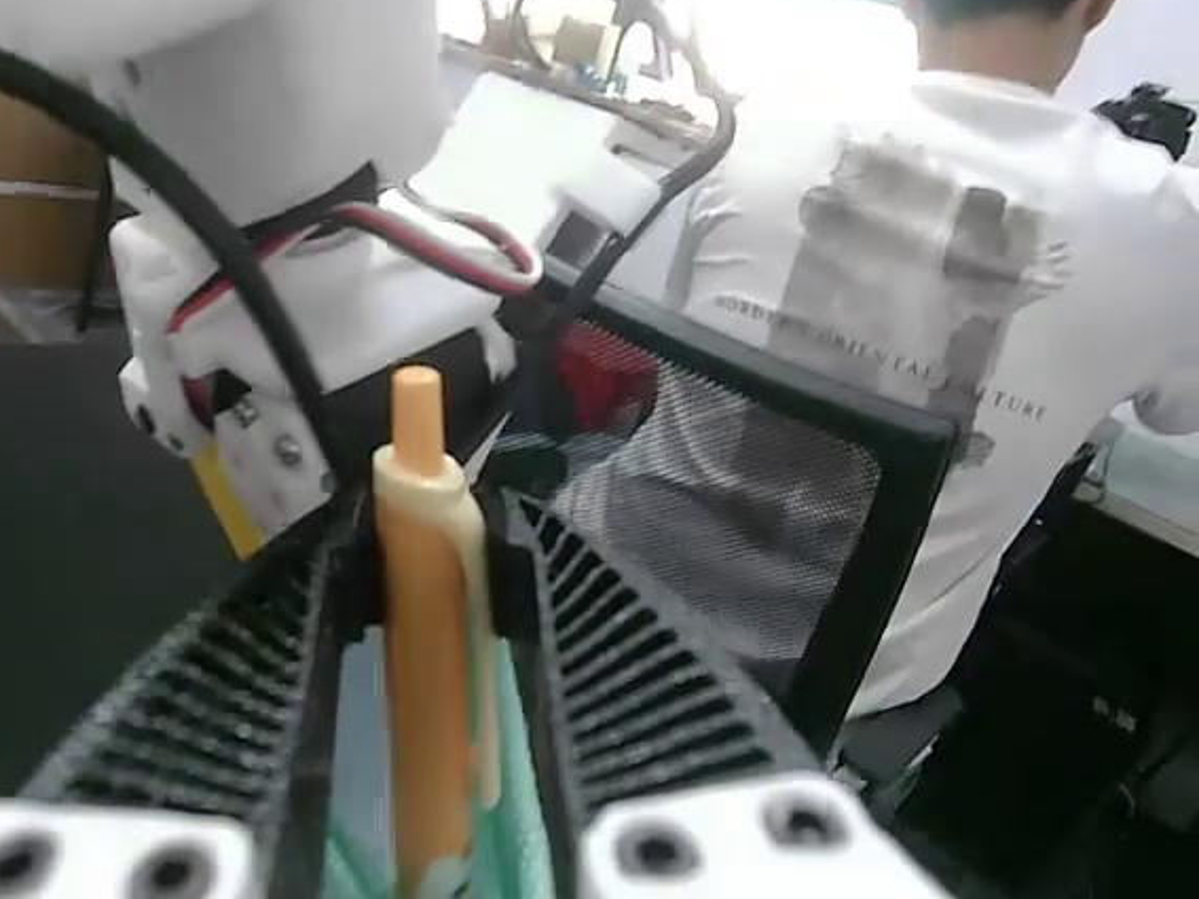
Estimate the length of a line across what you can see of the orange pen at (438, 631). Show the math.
Real size ≈ 1.4 cm
Endpoints: (385, 634), (490, 629)
Apparent size = √((490 − 385)² + (634 − 629)²) = 105 px
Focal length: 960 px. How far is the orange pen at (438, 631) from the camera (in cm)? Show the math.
Distance = focal length × real size ÷ apparent size = 960 × 1.4 ÷ 105 = 12.8 cm
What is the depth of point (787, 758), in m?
0.086
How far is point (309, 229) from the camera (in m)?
0.152
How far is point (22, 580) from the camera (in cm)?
42.6
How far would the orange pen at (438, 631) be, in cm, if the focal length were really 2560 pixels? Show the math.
Distance = focal length × real size ÷ apparent size = 2560 × 1.4 ÷ 105 = 34.1 cm
